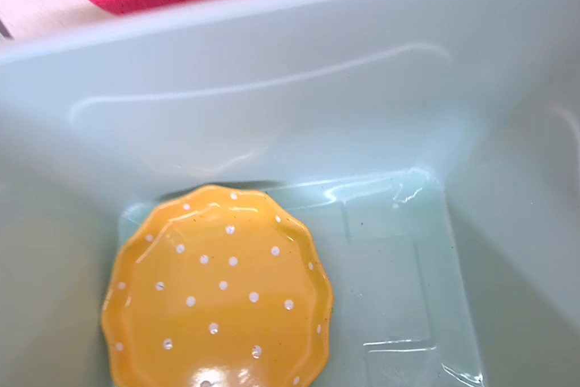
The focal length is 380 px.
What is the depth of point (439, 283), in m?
0.32
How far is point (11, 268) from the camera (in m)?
0.24
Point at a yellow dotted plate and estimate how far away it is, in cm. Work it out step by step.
Position in the image: (214, 318)
Edge pixels: (109, 358), (325, 274)
Apparent size = √((325 − 109)² + (358 − 274)²) = 232 px
Real size ≈ 19.0 cm
Depth = focal length × real size ÷ apparent size = 380 × 19.0 ÷ 232 = 31.1 cm
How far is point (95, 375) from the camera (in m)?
0.31
